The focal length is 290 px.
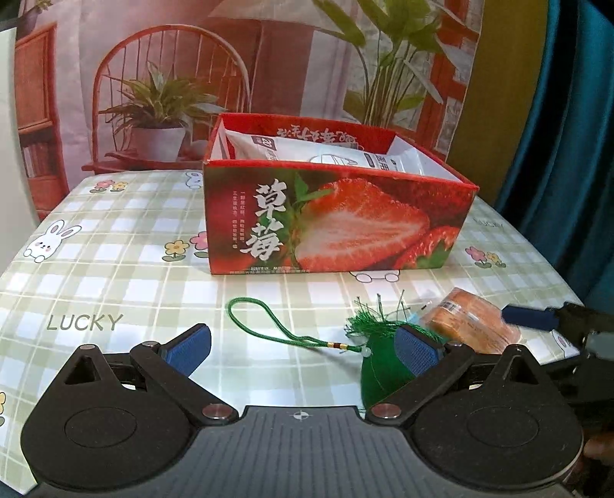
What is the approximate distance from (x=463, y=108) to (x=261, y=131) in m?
0.521

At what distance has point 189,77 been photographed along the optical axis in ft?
1.637

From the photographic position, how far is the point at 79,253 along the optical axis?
0.291 m

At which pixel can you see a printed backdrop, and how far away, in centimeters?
[192, 74], 49.4 centimeters

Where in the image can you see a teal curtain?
(567,134)

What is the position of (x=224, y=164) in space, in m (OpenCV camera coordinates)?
(-0.064, -0.079, 0.226)

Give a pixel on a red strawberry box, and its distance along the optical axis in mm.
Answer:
[337,215], 279 mm

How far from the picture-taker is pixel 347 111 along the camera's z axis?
579 millimetres

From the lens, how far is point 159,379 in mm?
71

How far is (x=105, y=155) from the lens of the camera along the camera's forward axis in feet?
1.916

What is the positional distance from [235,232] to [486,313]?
0.268 m

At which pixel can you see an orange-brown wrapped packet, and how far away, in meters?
(471, 325), 0.233 meters

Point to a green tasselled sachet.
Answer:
(380, 353)

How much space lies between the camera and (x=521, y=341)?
0.270 m

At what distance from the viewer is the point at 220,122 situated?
368mm

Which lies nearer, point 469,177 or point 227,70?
point 227,70

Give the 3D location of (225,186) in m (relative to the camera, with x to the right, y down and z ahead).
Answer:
(-0.066, -0.063, 0.239)

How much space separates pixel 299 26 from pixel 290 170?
1.483 ft

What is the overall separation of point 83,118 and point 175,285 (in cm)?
61.2

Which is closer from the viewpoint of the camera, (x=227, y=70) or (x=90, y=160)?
(x=227, y=70)

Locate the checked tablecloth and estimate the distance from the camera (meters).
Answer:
(96, 275), 0.270 meters

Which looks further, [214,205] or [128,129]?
[128,129]

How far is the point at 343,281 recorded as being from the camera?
32.4cm
